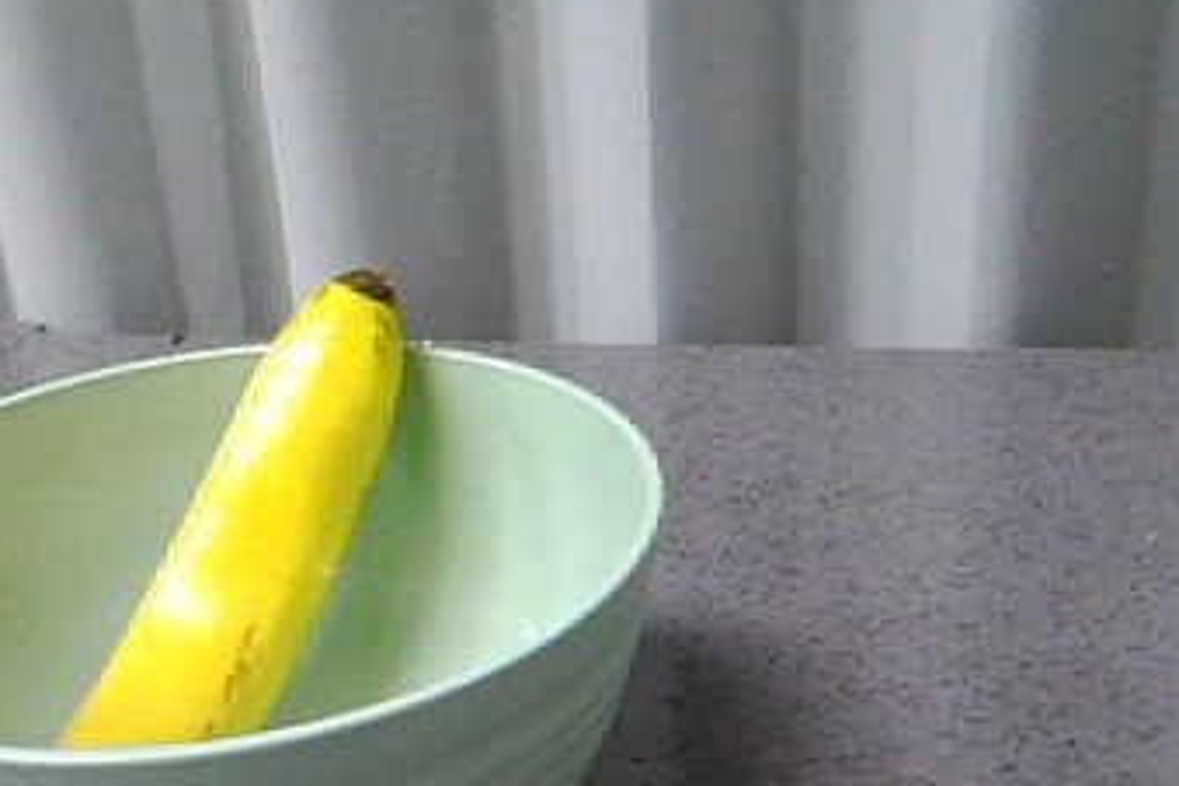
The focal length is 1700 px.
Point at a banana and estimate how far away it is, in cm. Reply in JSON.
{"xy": [252, 526], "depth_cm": 42.2}
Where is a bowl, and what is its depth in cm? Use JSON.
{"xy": [231, 766], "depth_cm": 29.4}
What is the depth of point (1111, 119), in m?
0.664
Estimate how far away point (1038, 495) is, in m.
0.571
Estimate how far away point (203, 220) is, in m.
0.773
